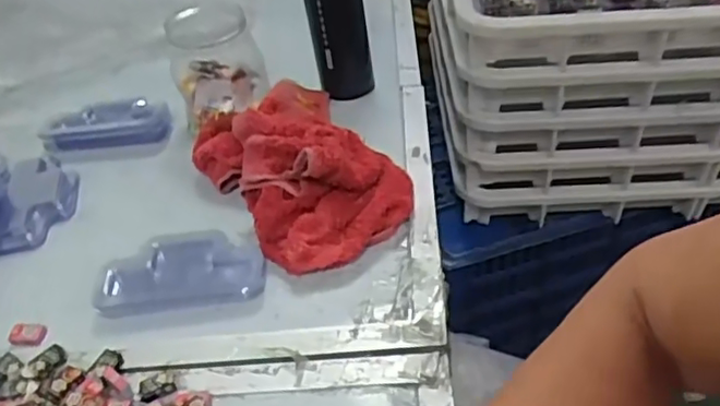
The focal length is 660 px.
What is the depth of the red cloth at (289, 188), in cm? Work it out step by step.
Endpoints: (227, 113), (346, 264)
Real size ≈ 18.3 cm
Apparent size = √((346 - 227)² + (264 - 113)²) = 192 px
Distance = focal length · real size / apparent size = 660 · 18.3 / 192 = 62.9 cm
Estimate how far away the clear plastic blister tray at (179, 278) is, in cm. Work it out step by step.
Endpoints: (99, 283), (265, 263)
Real size ≈ 14.4 cm
Apparent size = √((265 - 99)² + (283 - 263)²) = 167 px
Distance = focal length · real size / apparent size = 660 · 14.4 / 167 = 56.9 cm
